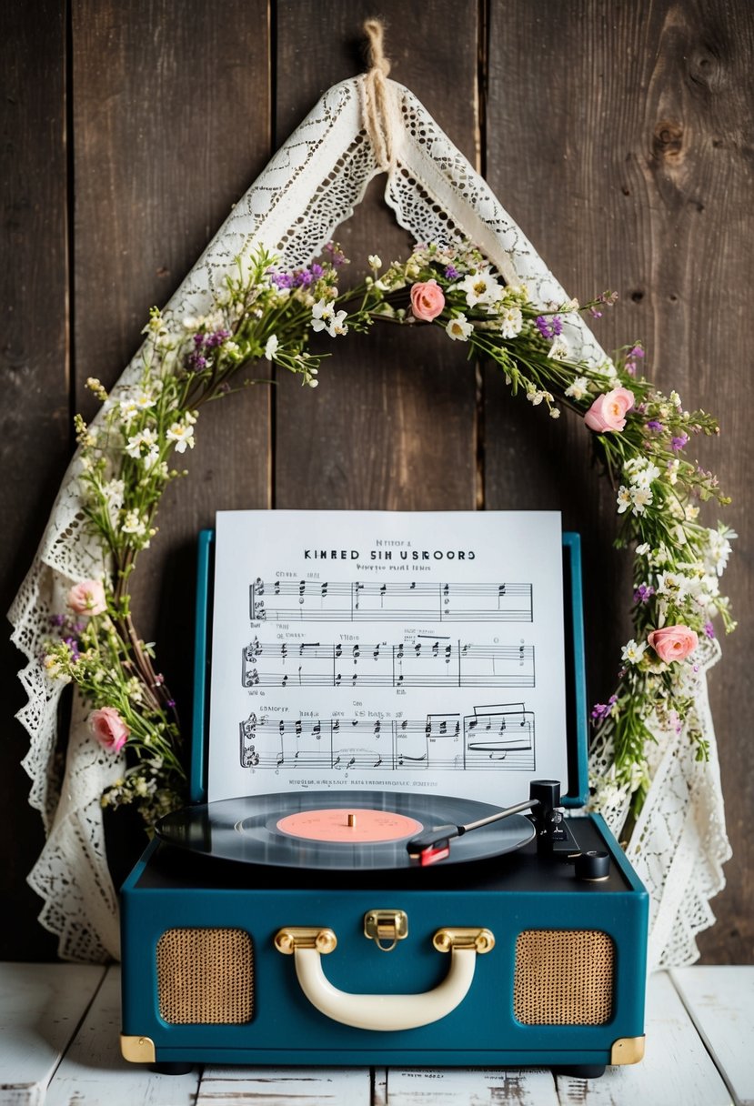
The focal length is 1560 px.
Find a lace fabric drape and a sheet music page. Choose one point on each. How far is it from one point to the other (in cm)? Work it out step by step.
Lace fabric drape: pixel (75, 556), depth ≈ 117.4 cm
Sheet music page: pixel (387, 654), depth ≈ 117.2 cm
Difference across the image ≈ 24.5 cm
Depth difference = 117.4 − 117.2 = 0.2 cm
Total distance = √(difference across the image² + depth difference²) = √(24.5² + 0.2²) = 24.5 cm
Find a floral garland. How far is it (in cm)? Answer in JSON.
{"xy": [487, 332], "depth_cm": 116.7}
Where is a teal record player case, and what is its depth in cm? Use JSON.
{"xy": [391, 939], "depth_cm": 99.7}
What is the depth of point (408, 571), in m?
1.180
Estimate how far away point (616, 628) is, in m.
1.208
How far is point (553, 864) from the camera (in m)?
1.050
